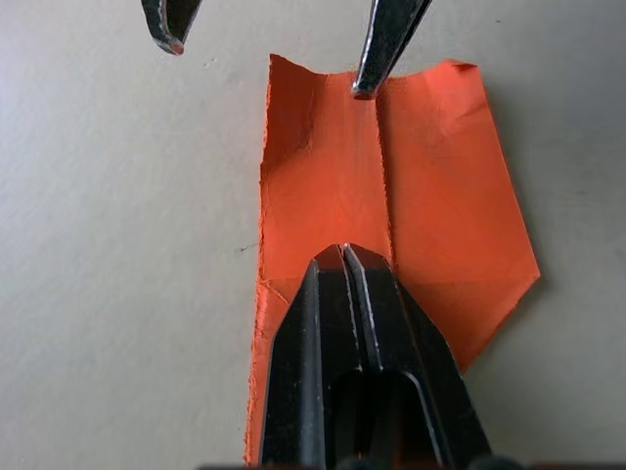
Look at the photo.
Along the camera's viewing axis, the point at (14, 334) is 0.109 meters out.
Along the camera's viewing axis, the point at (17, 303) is 0.113 meters out.
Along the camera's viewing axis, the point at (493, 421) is 0.083 meters out.
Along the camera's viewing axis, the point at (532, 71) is 0.125 meters out.
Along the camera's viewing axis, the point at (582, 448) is 0.079 meters out.
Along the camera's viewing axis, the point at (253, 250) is 0.110 meters out.
